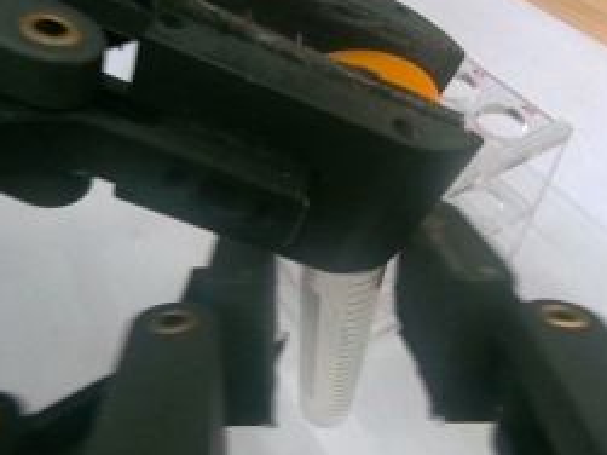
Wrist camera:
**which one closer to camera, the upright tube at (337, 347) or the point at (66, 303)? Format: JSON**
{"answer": "upright tube at (337, 347)"}

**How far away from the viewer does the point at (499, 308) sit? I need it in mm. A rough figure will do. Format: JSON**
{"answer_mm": 72}

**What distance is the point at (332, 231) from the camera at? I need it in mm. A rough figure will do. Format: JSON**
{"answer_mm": 80}

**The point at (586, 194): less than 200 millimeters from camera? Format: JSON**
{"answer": false}

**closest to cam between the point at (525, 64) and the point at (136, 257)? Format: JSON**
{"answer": "point at (136, 257)"}

